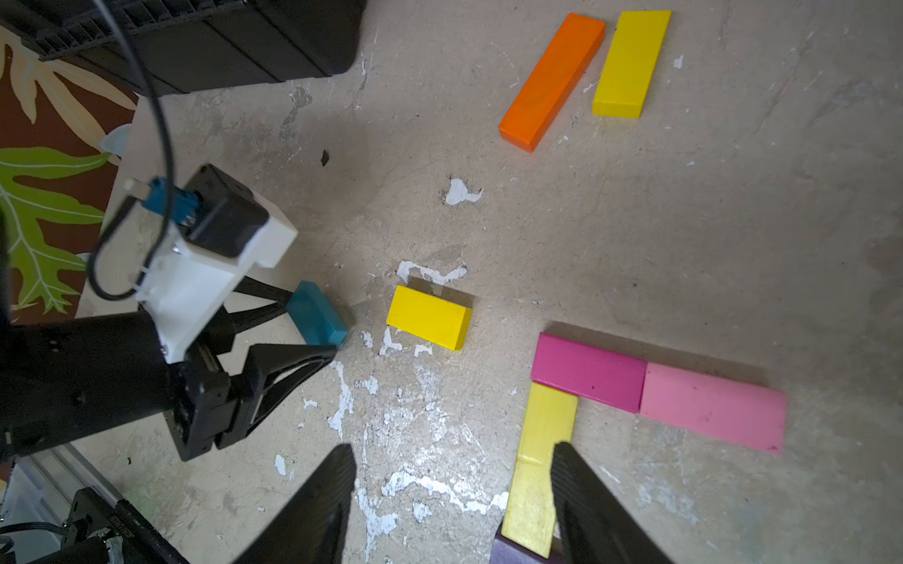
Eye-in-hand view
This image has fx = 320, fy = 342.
[request] The short yellow rectangular block seen at column 431, row 318: still ahead of the fingertips after they advance 30 cm in the direction they face? Answer yes or no.
[reply] no
[request] Determine how far the end effector tips are from the pink block seen at column 738, row 412.
[reply] approximately 16.1 cm
[request] in my own camera frame should I move up or down so I'm pointing straight at the orange block seen at column 575, row 43
[reply] up
[request] how far do the fingers have to go forward to get to the orange block seen at column 575, row 43
[reply] approximately 20.7 cm
[request] Whether the orange block seen at column 575, row 43 is to the gripper's right. Answer yes or no.
[reply] yes
[request] lateral offset of the short yellow rectangular block seen at column 431, row 318 from the end effector's fingertips.
[reply] left by 1.5 cm
